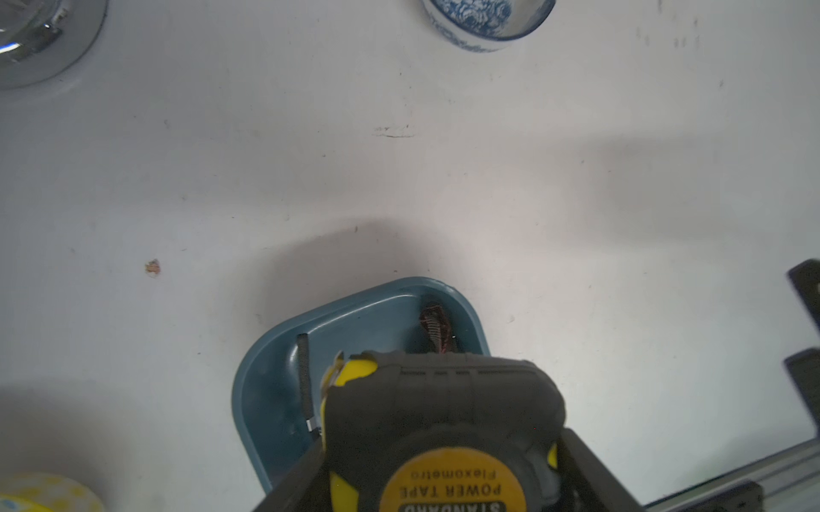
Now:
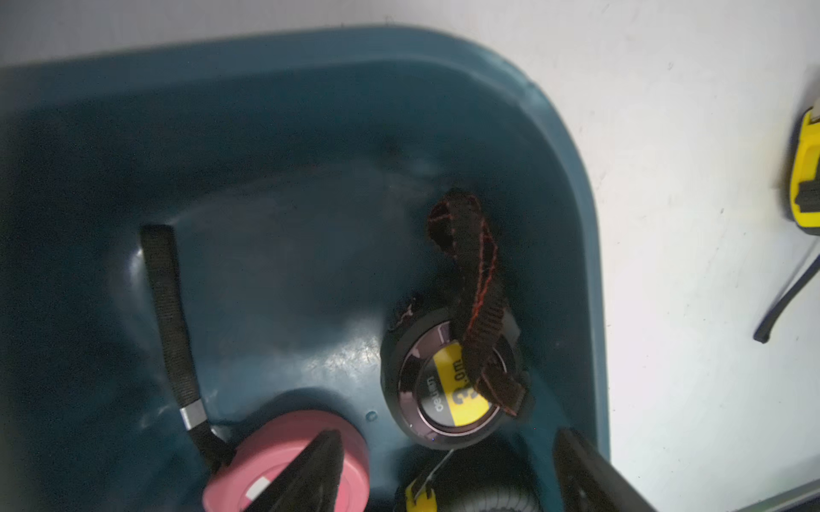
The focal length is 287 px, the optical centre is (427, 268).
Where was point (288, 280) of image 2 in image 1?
[345, 345]
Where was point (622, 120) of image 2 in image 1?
[512, 241]
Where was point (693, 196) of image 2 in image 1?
[567, 272]
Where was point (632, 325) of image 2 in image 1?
[545, 353]
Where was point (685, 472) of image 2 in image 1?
[615, 457]
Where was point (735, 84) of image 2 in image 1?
[576, 211]
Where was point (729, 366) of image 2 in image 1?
[627, 375]
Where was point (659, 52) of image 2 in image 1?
[525, 206]
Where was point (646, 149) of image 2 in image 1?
[529, 253]
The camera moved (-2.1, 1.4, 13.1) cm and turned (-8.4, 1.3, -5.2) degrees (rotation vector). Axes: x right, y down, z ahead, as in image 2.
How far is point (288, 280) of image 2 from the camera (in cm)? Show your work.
Match in image 1: (345, 345)
Lens distortion: small
With the camera's turn undone = (345, 345) rotated by (8.4, -1.3, 5.2) degrees = (335, 294)
Disparity in x = 335 - 288 = 47 px
Pixels from centre = 335 - 427 = -92 px
Depth = (focal length * move right - pixels from centre * move ahead) / disparity = (287 * (-2.1) - (-92) * 13.1) / 47 = (-602.7 - (-1205.2)) / 47 = 602.5 / 47 = 12.8 cm
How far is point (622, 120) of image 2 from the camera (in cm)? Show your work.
Match in image 1: (512, 241)
Lens distortion: small, but non-square pixels can throw off triangulation
Depth by eye ~ 15.2 cm
